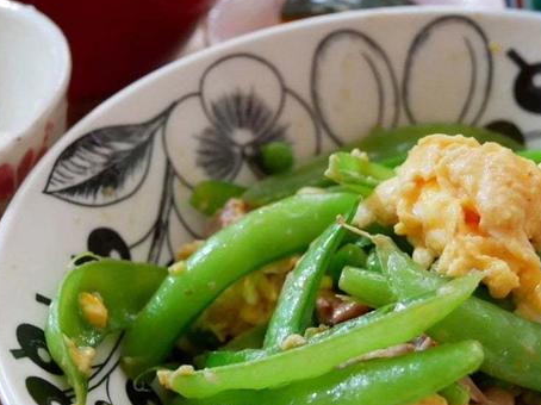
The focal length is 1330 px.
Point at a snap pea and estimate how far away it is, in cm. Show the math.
Location: (325, 347)
Opposite edges: (163, 385), (478, 282)
Apparent span = √((478 − 163)² + (385 − 282)²) = 331 px
Real span ≈ 7.2 cm
Depth = focal length × real span / apparent span = 1330 × 7.2 / 331 = 28.9 cm
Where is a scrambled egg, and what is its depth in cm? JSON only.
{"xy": [485, 216], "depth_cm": 29.9}
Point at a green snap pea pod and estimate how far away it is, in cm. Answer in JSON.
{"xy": [317, 400], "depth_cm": 29.1}
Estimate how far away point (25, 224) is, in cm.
32.9
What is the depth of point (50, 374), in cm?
30.6
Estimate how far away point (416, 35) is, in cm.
39.1
